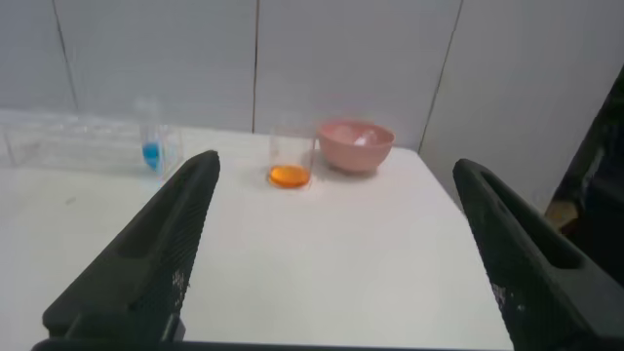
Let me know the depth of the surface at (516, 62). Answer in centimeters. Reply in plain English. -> 67.7 cm from the camera.
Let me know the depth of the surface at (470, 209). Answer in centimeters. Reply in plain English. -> 10.8 cm from the camera.
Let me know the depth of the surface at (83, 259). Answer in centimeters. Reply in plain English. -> 34.2 cm from the camera.
